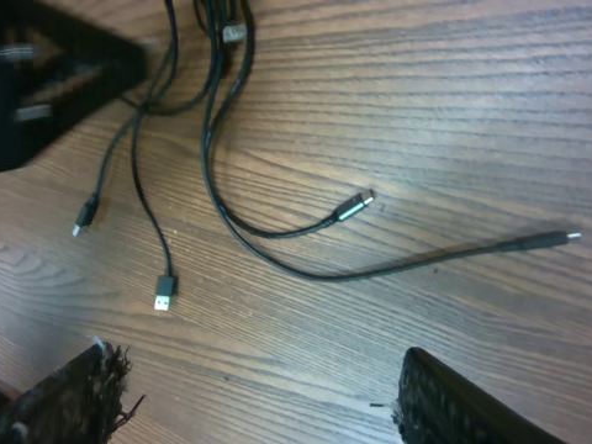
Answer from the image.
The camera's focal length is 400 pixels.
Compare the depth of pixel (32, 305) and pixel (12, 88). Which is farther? Pixel (32, 305) lies farther out.
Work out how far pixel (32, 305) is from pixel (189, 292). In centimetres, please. Roughly 23.0 cm.
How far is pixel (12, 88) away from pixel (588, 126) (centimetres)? Roughly 28.4 cm.
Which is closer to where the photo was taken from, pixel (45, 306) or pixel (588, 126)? Closer: pixel (588, 126)
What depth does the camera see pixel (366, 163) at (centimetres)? Depth: 28.5 cm.
